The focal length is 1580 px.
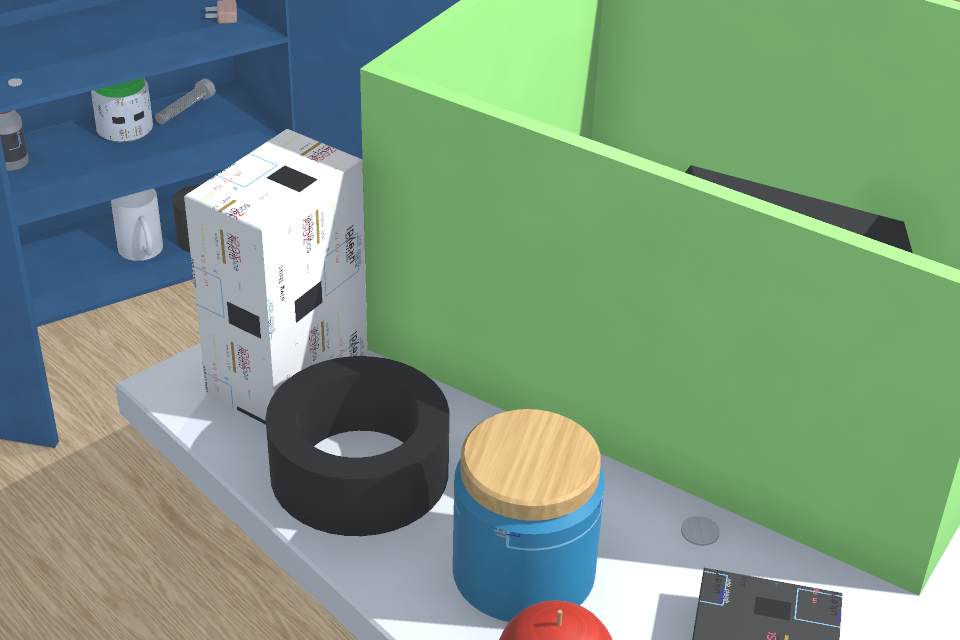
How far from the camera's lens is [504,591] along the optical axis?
88.2cm

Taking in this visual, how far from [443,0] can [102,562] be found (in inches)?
35.09

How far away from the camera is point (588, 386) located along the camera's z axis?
990mm

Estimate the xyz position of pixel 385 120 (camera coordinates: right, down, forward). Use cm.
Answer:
(-5.8, -12.2, 96.7)

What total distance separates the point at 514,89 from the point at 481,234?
0.18 meters

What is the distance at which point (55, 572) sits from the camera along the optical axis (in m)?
2.05

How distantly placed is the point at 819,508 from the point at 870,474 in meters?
0.05

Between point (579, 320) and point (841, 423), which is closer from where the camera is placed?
point (841, 423)

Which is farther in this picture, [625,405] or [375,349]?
[375,349]

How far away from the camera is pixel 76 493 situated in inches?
85.03

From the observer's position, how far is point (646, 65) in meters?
1.20

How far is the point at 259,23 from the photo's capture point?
2.41 meters

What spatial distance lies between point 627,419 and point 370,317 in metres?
0.20

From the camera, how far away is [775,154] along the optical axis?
1174mm

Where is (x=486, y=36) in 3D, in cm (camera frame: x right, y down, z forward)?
(0.4, -18.9, 105.4)

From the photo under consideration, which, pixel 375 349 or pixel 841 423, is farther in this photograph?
pixel 375 349

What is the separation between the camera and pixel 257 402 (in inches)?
40.19

